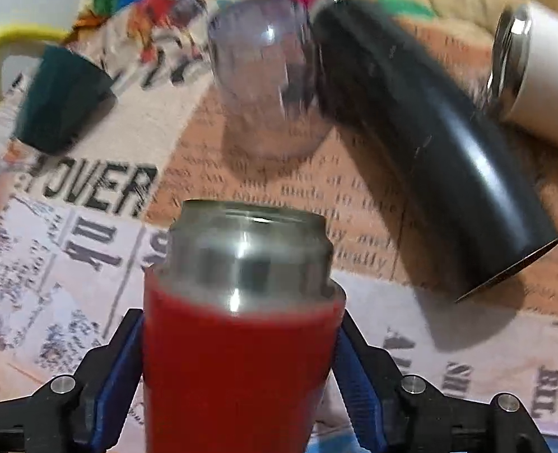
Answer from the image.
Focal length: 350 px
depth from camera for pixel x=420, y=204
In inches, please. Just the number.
6.0
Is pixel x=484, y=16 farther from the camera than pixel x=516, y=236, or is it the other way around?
pixel x=484, y=16
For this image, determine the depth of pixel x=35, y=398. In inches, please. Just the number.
2.3
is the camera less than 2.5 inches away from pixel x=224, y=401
no
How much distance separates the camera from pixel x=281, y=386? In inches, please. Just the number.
3.4
